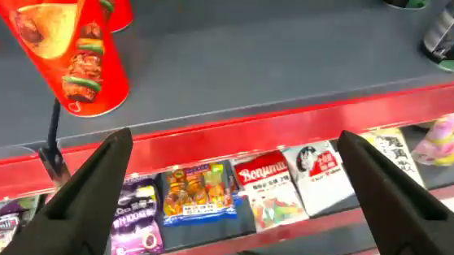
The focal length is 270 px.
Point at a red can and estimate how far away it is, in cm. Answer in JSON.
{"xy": [58, 28], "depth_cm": 17.7}
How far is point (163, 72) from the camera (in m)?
0.275
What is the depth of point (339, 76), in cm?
26.8
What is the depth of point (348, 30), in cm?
31.7
